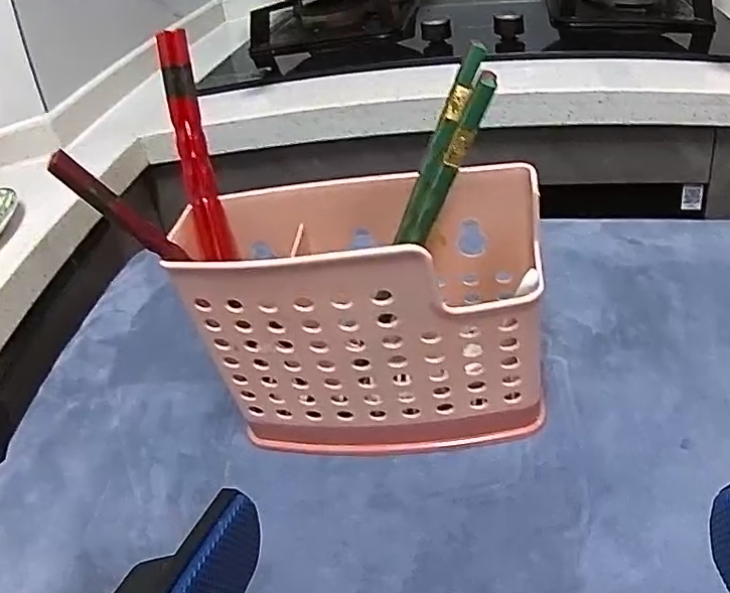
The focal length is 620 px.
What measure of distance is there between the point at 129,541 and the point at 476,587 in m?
0.215

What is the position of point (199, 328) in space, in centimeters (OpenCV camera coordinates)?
(-8.9, 1.6, 32.7)

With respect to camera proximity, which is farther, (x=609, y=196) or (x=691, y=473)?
(x=609, y=196)

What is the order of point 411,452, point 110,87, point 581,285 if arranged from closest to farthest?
point 411,452
point 581,285
point 110,87

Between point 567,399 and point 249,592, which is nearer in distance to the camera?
point 249,592

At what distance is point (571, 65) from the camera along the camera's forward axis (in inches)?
25.60

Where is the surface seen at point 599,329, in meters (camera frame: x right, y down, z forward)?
(0.158, 0.022, 0.400)

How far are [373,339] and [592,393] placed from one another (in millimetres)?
151

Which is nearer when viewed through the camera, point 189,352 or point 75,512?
point 75,512

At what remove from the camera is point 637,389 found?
1.168 ft

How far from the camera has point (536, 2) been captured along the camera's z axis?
2.909ft

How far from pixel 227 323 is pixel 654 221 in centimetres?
36.2

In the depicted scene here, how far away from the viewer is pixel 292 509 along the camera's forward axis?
34.6 cm

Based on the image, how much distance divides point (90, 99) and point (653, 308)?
77.9cm

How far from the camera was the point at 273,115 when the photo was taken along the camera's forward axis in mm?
679

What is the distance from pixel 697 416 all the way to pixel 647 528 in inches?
3.32

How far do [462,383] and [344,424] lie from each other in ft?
0.249

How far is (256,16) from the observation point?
2.786 feet

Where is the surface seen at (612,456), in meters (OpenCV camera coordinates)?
(0.138, 0.091, 0.324)

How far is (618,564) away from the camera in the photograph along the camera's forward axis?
0.274 m

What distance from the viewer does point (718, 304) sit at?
0.392 m

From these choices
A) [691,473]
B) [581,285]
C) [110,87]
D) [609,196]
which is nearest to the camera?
[691,473]

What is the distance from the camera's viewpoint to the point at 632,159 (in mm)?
637
